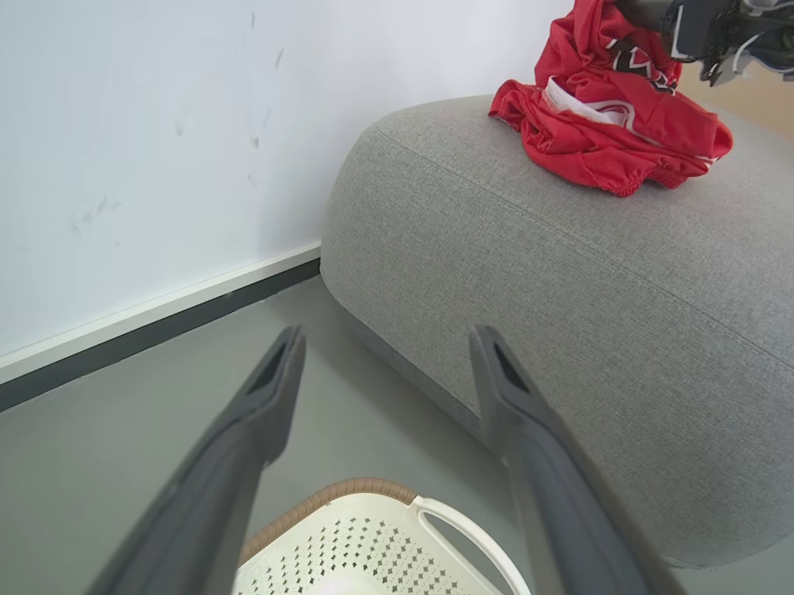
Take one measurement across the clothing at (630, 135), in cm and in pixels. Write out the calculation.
Physical size ≈ 17.0 cm
Endpoints: (546, 45), (678, 185)
Apparent size = √((678 - 546)² + (185 - 45)²) = 192 px
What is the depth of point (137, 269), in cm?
45.8
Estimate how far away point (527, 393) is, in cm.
8.8
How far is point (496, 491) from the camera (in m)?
0.497
